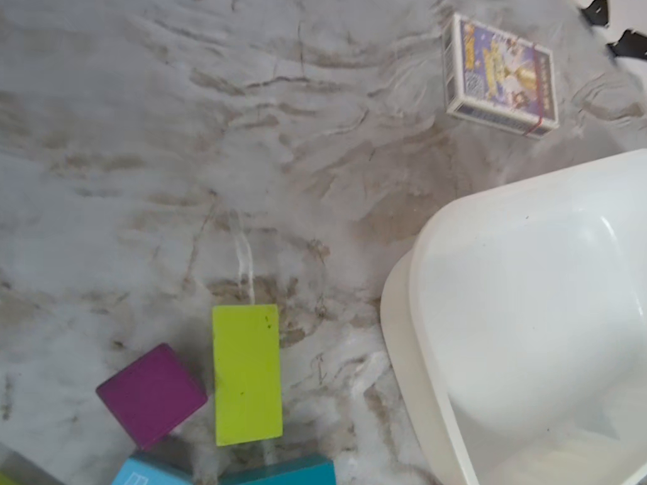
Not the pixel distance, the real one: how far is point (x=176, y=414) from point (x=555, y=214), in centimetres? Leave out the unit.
26.7
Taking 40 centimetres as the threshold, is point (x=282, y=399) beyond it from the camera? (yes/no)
No
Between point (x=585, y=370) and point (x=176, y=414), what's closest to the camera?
point (x=176, y=414)
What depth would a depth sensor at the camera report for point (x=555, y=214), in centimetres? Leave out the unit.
28.9
